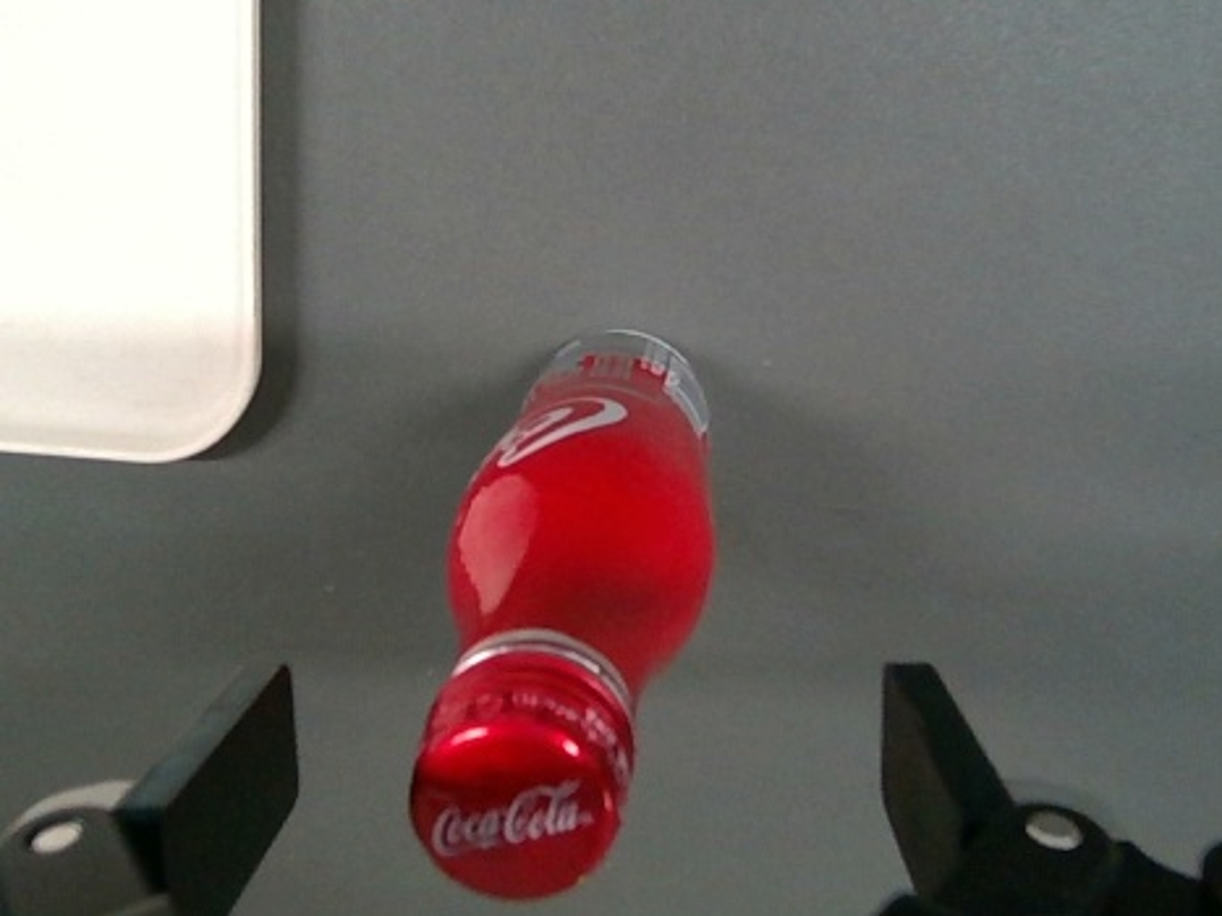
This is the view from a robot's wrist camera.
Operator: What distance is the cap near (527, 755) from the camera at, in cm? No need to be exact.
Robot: 12
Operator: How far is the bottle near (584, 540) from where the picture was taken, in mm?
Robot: 167
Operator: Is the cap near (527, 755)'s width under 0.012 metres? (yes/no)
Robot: No.
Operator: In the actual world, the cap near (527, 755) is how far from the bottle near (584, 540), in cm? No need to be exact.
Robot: 5
